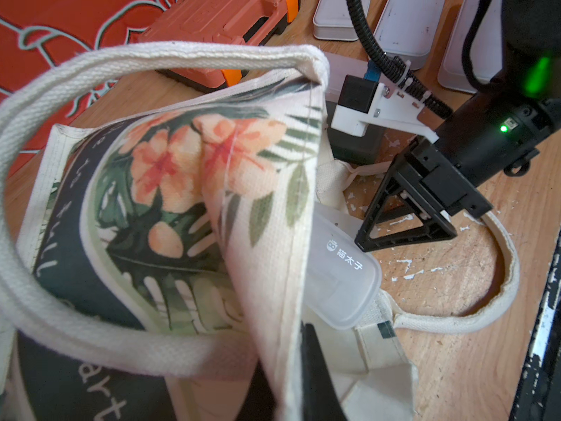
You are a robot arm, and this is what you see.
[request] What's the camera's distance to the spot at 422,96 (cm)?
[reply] The spot at 422,96 sits about 18.8 cm away.
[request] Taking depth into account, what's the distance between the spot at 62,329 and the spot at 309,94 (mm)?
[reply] Approximately 133 mm.
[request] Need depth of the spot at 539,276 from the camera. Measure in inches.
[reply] About 9.3 in from the camera.
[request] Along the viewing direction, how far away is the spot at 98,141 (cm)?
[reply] Estimated at 13.8 cm.
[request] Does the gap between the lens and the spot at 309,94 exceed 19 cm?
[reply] no
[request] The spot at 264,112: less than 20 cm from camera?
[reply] yes
